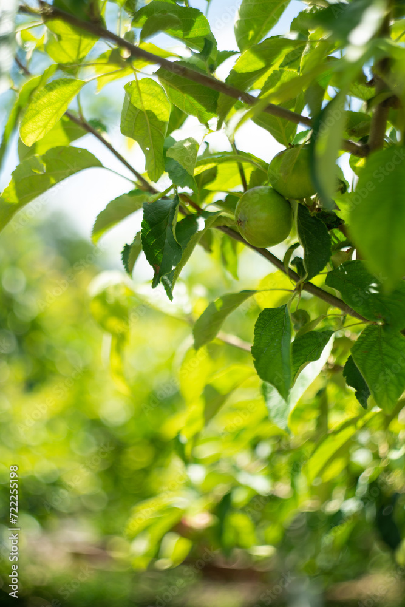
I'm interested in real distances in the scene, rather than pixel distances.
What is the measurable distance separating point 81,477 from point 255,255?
1.62 metres

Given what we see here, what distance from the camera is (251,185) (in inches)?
20.1

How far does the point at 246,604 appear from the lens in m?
2.33

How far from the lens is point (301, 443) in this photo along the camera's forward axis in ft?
2.76

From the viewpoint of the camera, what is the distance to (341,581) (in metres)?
1.80

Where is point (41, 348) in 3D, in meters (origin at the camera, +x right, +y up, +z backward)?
(-1.05, -0.30, -3.00)

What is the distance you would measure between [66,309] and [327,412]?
2.61 meters

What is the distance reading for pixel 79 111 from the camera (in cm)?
55

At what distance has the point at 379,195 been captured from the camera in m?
0.25

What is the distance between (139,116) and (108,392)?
2.21 meters

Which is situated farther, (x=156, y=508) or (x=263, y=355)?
(x=156, y=508)

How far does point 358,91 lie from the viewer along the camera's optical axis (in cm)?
48

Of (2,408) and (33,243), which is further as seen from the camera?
(33,243)

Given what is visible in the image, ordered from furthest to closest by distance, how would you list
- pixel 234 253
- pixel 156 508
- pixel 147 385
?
pixel 147 385 → pixel 156 508 → pixel 234 253

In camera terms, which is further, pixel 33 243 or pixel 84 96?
pixel 33 243

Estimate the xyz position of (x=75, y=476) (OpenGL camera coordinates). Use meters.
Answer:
(-0.71, -0.96, -2.55)

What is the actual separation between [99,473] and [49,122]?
2552 mm

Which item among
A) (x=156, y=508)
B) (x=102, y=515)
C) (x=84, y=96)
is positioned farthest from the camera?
(x=102, y=515)

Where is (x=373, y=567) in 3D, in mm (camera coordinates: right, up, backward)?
(630, -977, -1694)

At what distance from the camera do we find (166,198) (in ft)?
1.44

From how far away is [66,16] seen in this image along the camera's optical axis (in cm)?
33

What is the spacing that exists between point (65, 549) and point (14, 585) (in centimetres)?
74

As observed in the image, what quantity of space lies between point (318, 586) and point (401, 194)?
1540 mm
